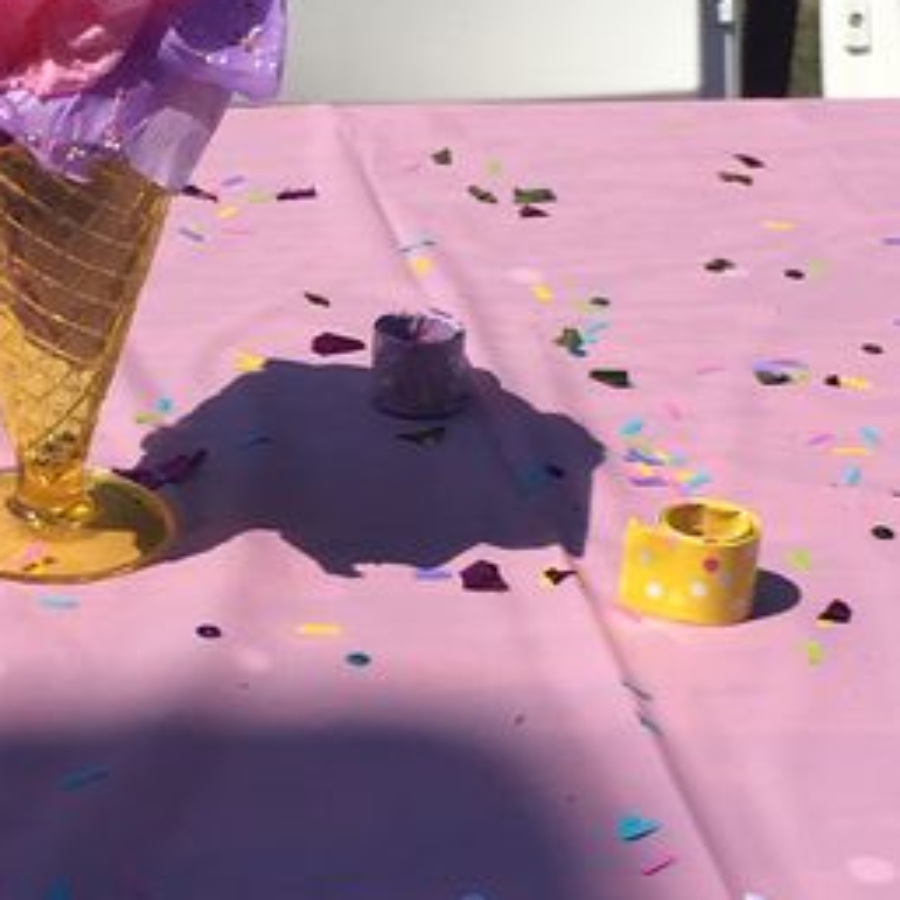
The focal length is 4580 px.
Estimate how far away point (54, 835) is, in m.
1.40
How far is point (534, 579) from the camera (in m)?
1.55
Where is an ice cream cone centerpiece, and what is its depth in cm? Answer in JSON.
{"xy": [50, 110], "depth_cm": 144.8}
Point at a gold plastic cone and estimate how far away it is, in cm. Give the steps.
Position in the image: (47, 358)
Opposite edges: (33, 155), (57, 579)
Apparent span = √((57 - 33)² + (579 - 155)²) = 425 px
Actual span ≈ 14.2 cm
Depth = focal length × actual span / apparent span = 4580 × 14.2 / 425 = 153.0 cm
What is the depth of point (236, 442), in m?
1.65
